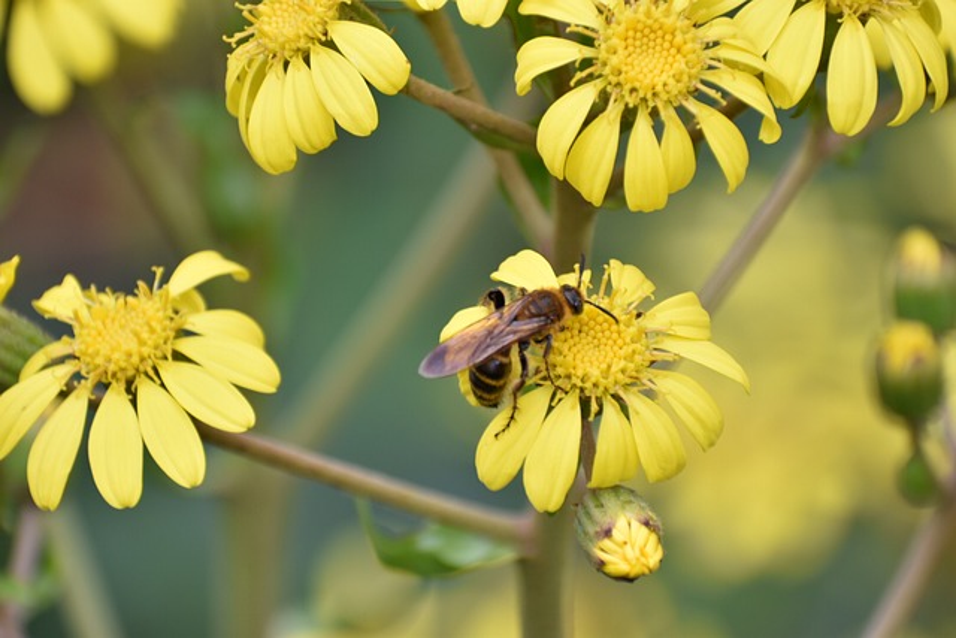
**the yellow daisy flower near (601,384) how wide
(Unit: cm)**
4 cm

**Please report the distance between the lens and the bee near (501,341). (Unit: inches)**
11 in

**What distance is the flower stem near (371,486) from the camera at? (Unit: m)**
0.30 m

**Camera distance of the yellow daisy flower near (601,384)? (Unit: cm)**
28 cm

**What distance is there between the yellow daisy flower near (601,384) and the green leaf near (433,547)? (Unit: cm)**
5 cm

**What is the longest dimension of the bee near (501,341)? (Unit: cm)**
2 cm

